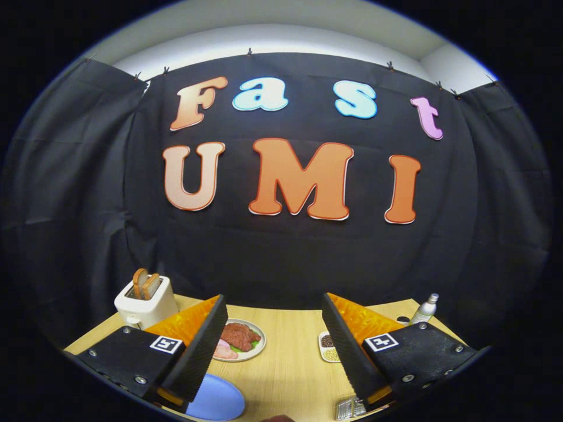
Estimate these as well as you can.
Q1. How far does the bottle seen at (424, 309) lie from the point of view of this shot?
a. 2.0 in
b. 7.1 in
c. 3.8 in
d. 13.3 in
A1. d.

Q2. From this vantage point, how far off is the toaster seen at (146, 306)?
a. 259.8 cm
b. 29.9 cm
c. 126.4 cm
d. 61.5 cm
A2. b.

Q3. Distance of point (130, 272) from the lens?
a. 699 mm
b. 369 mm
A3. a.

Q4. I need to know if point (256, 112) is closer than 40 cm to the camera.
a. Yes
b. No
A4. b.

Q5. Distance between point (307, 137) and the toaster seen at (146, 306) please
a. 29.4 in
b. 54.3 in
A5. a.

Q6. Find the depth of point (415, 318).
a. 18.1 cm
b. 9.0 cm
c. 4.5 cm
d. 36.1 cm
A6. d.

